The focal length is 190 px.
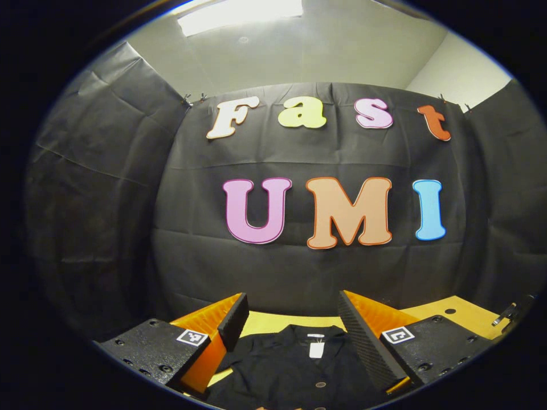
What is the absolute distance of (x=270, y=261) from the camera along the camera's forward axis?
2.181 ft

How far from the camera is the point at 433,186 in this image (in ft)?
1.664

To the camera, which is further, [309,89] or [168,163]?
[168,163]

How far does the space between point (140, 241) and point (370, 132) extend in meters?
1.212

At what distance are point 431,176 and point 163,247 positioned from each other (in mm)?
1299

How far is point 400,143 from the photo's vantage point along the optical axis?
1.907ft

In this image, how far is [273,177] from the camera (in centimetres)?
72.1

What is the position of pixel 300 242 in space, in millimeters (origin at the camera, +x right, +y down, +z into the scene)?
(99, 158, 650)

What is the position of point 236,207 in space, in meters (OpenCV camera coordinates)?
(-0.154, 0.012, 0.742)

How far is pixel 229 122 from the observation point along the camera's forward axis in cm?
86.2

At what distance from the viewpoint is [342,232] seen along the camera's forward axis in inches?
24.02

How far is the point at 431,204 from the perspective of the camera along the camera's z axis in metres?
0.508

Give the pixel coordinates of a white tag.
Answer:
[315,348]

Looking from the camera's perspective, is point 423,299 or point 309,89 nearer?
point 423,299

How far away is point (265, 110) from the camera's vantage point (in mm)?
814

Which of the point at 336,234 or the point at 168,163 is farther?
the point at 168,163

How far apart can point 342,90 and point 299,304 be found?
3.828 feet

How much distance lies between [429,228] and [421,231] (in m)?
0.045
